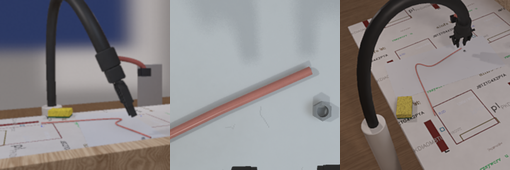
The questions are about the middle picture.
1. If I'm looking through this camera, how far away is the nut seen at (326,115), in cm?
~16.0cm
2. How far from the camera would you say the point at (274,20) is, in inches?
~6.5in
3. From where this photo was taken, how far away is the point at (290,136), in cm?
~16.4cm
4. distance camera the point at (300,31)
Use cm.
~16.4cm
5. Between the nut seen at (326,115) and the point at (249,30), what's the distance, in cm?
~6.3cm
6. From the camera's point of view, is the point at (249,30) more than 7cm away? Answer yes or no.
Yes
